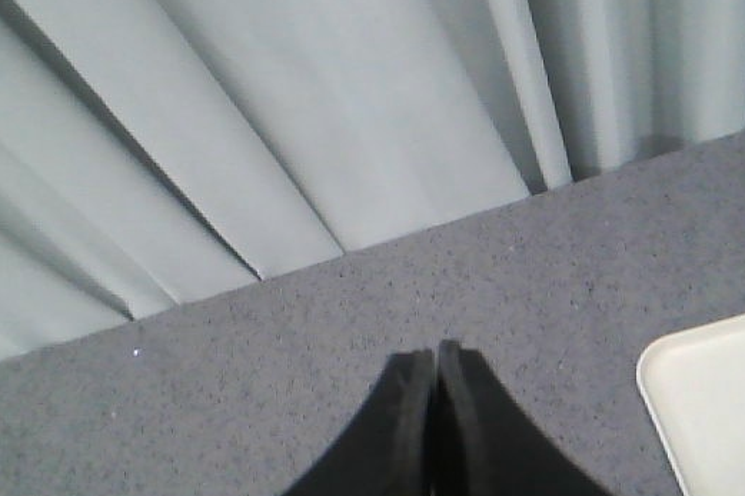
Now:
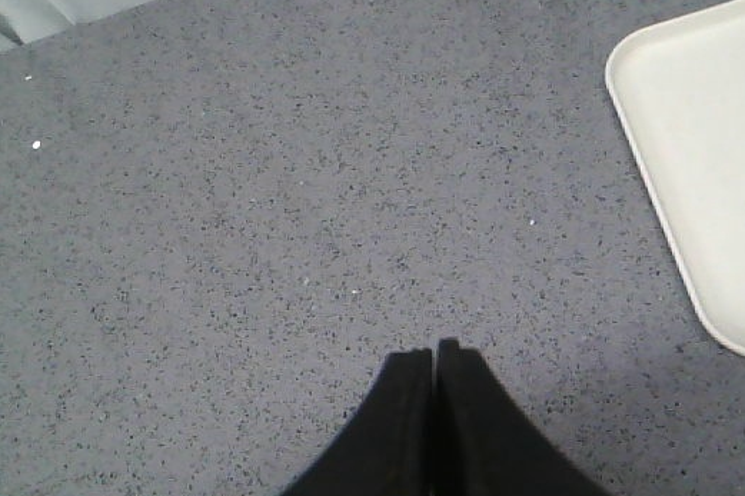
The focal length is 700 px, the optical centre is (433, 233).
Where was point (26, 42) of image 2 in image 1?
[137, 318]
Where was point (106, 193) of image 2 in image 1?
[199, 466]
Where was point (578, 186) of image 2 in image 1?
[620, 480]
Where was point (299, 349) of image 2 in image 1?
out of view
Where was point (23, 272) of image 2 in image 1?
out of view
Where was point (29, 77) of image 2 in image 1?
[136, 346]
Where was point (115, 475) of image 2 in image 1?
out of view
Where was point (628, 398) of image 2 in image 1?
out of view
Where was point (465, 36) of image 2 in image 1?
[513, 329]
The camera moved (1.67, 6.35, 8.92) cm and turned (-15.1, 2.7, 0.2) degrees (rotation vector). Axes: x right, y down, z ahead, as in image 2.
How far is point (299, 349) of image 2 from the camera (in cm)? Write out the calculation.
Same point in image 1: out of view, so can't triangulate
Depth by eye ≈ 41.5 cm
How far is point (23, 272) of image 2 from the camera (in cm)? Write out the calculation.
Same point in image 1: out of view, so can't triangulate
Depth by eye ≈ 49.3 cm
